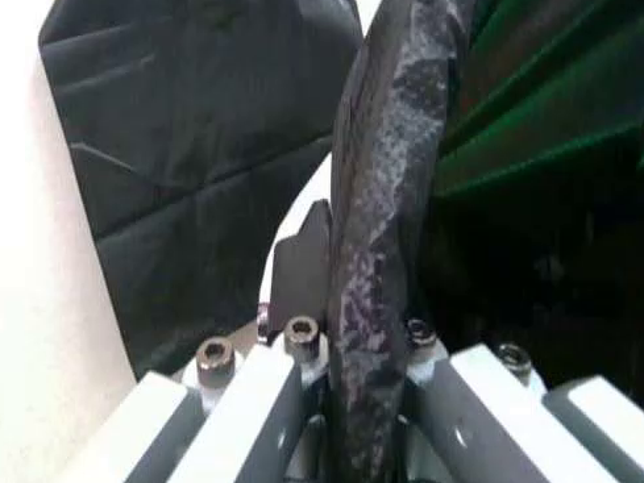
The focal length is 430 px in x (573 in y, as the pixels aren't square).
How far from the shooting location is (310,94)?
42.9cm

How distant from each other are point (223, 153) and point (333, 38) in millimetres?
147

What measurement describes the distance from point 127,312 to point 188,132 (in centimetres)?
12.9

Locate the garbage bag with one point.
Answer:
(393, 148)

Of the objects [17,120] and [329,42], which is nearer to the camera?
[17,120]

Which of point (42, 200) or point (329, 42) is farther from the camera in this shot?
point (329, 42)

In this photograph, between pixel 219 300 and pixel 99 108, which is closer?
pixel 99 108

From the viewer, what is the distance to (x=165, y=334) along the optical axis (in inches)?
15.00

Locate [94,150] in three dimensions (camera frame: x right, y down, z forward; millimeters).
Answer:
(-184, -55, 334)

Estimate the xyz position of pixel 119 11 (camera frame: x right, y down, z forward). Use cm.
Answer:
(-16.2, -13.8, 32.9)

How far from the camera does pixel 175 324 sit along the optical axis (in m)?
0.385

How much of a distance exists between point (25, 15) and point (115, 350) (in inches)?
8.85

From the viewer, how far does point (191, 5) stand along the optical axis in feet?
1.173

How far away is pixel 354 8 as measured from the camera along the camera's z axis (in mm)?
453

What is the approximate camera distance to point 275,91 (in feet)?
1.342

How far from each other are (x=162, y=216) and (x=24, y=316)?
0.422ft

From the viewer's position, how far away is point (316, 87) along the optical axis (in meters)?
0.432

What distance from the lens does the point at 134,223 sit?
356mm
